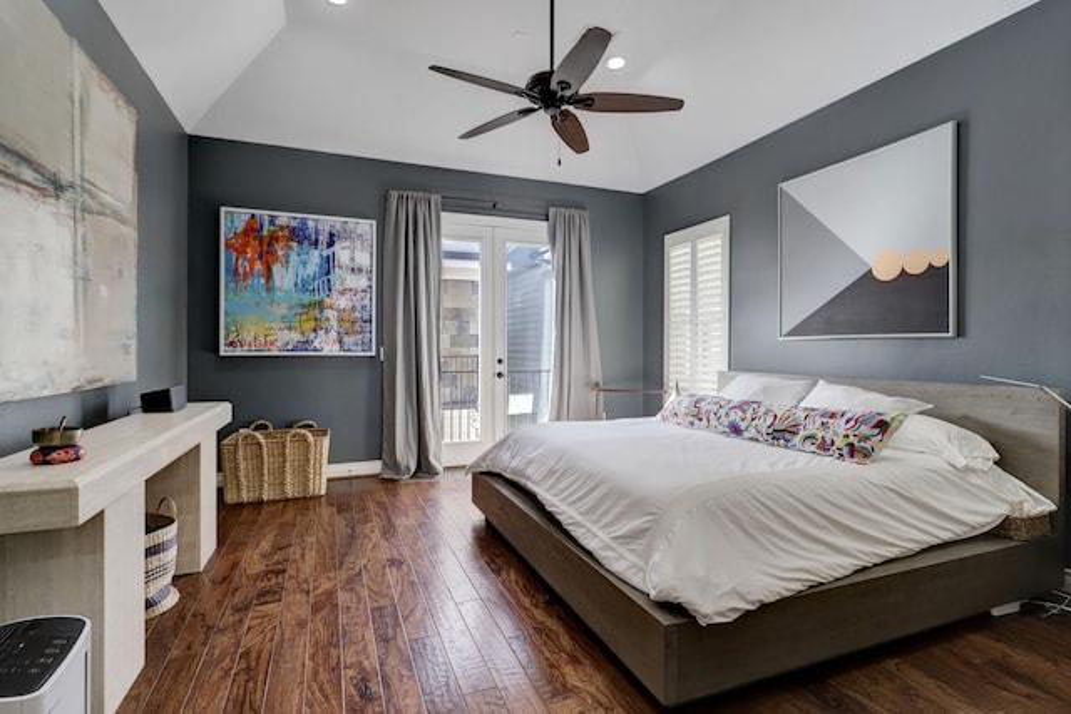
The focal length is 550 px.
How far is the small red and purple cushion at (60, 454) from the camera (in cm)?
159.2
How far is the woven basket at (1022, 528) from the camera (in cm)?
234.8
